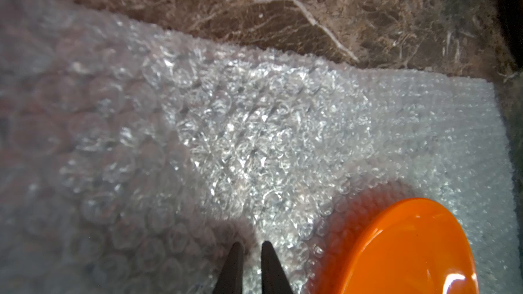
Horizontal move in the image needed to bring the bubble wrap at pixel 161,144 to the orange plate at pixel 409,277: right.
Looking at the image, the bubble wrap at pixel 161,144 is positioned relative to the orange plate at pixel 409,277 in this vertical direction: up.
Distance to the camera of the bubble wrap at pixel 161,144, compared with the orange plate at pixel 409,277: closer.
